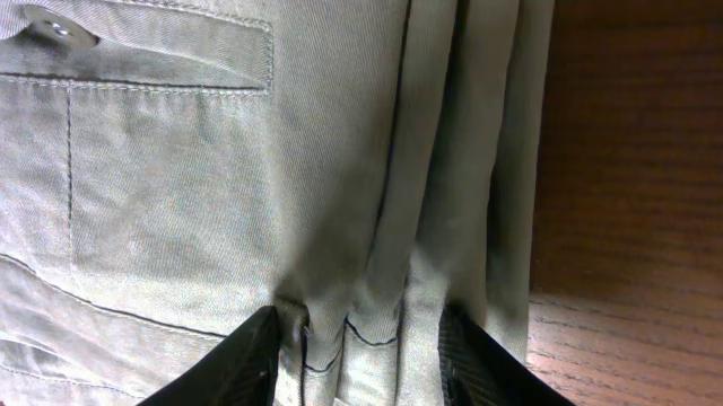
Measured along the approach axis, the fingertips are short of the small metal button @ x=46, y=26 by 0.8 in.
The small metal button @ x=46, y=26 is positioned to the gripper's left.
